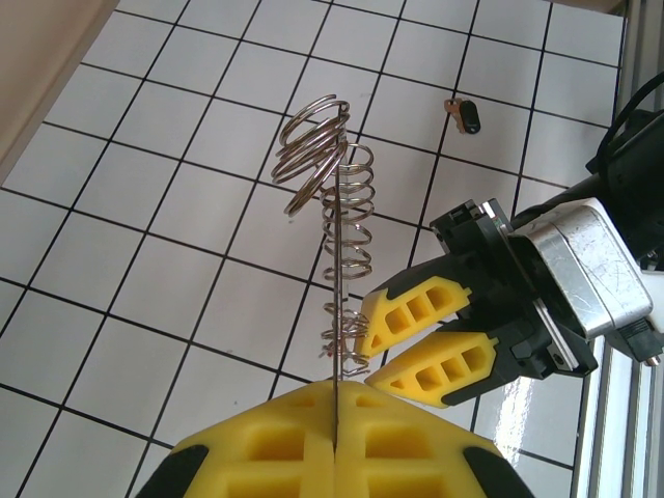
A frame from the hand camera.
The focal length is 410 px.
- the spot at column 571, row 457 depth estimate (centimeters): 39
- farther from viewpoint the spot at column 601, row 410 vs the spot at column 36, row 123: spot at column 36, row 123
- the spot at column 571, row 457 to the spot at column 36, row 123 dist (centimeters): 73
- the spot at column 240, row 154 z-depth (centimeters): 51
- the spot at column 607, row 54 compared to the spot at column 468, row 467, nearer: spot at column 468, row 467
